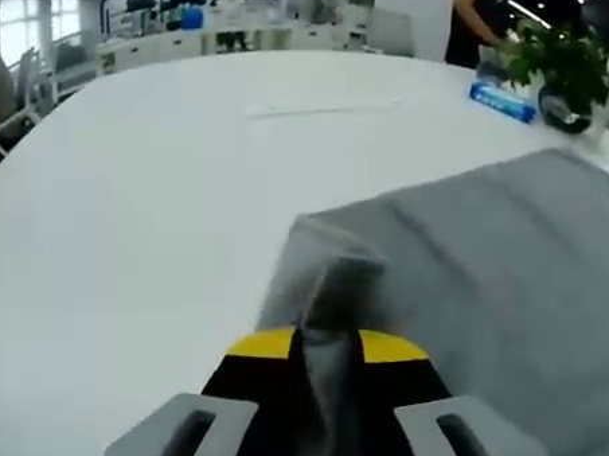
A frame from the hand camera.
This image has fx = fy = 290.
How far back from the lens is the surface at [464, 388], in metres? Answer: approx. 0.106 metres
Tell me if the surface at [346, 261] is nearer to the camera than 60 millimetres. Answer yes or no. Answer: no
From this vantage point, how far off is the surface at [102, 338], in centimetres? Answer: approx. 11.7 centimetres
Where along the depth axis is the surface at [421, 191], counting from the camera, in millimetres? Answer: approx. 224 millimetres
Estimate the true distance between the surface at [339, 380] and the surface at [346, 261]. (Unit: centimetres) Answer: approx. 5.6 centimetres
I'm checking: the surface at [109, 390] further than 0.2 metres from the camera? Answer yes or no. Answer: no
